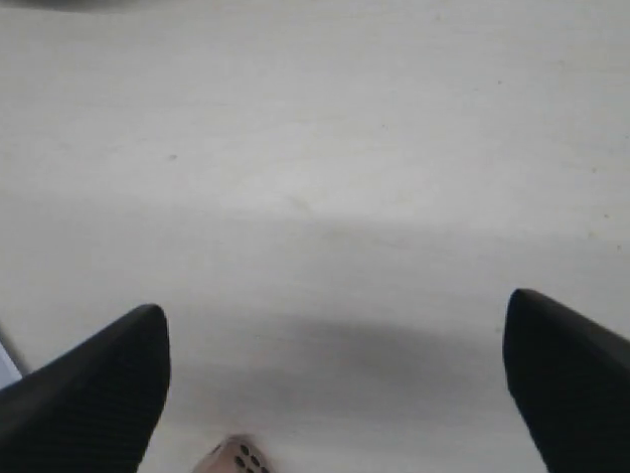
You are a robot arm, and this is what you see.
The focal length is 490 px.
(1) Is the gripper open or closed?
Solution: The gripper is open.
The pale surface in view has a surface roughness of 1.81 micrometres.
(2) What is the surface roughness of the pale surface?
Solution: The surface roughness of the pale surface is 1.81 micrometres.
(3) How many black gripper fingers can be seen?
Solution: Two black gripper fingers can be seen.
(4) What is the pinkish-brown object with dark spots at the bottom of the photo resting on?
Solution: It is resting on the pale, whitish surface.
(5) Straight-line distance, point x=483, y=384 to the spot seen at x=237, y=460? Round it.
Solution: approximately 11 cm
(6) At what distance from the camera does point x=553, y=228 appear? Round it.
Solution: approximately 21 cm
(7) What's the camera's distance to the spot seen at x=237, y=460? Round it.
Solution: approximately 20 cm
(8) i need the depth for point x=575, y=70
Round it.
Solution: approximately 21 cm
